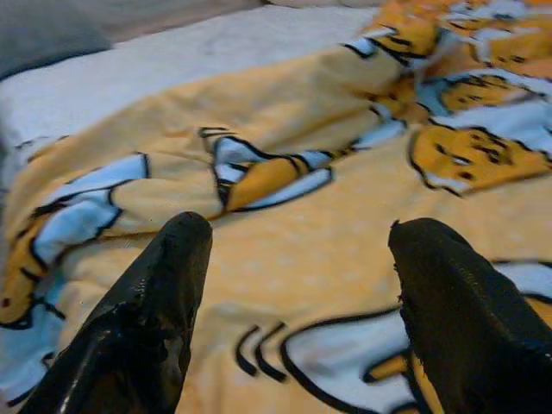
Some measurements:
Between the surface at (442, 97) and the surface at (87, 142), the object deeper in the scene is the surface at (442, 97).
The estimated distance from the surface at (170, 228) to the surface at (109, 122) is 39.4cm.
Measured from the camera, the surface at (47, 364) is 31.7cm away.
